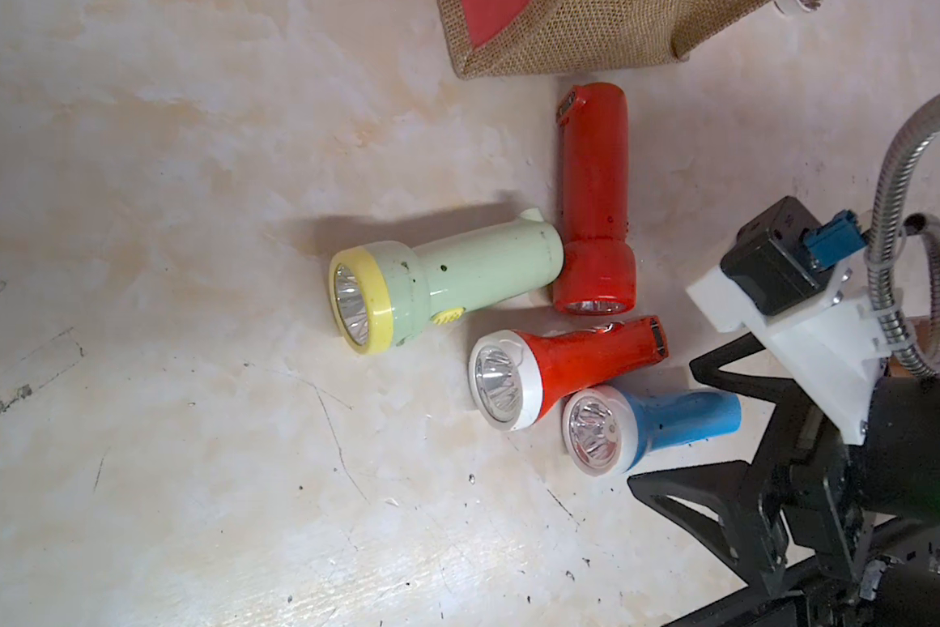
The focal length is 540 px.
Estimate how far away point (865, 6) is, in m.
0.50
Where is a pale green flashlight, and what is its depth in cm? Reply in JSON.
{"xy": [455, 279], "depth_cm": 25.0}
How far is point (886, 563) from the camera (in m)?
0.45
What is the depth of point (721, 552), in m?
0.27
